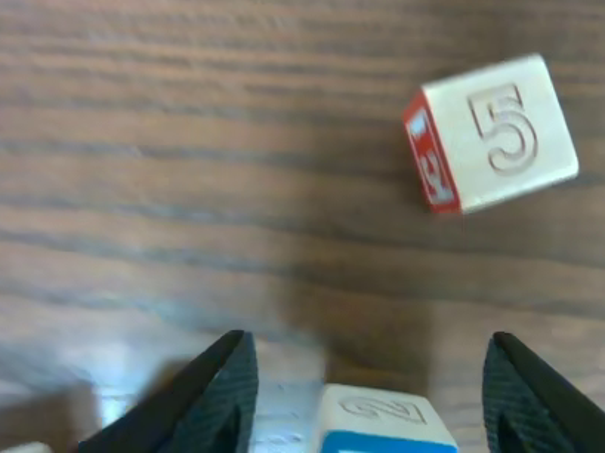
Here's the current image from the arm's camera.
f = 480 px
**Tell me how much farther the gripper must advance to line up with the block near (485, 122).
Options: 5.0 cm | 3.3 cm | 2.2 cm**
3.3 cm

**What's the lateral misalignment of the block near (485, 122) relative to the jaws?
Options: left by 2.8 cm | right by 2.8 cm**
right by 2.8 cm

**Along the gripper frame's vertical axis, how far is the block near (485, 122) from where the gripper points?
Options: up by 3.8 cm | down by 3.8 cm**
up by 3.8 cm

